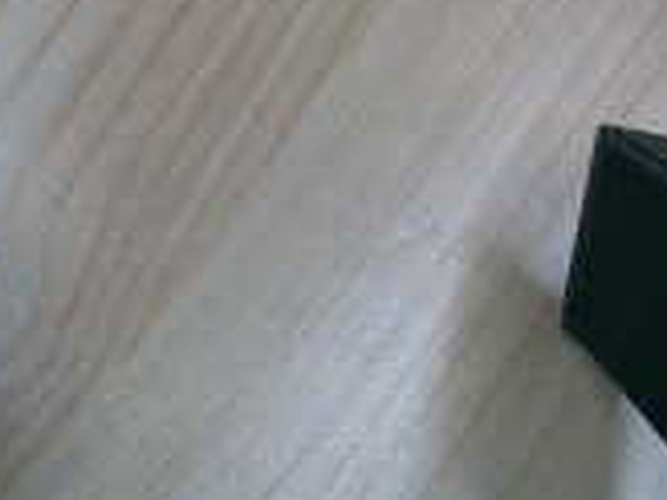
Which is at a greater distance from the camera, pixel column 616, row 176 or pixel column 278, row 123?
pixel column 278, row 123
Which is at a greater distance from the camera, pixel column 465, row 38 or pixel column 2, row 416?
pixel column 465, row 38
please estimate depth for pixel column 327, row 193
10.9 cm
Estimate depth: pixel column 241, row 274.
10.4 cm
Given 8 cm, is pixel column 38, row 266 nearer the camera than that? Reply YES or NO.
NO
Length of the straight line joining pixel column 465, row 38 and pixel column 327, row 193?
3.1 cm
What's the straight distance from pixel column 616, row 176 over to pixel column 38, row 266?
6.2 cm
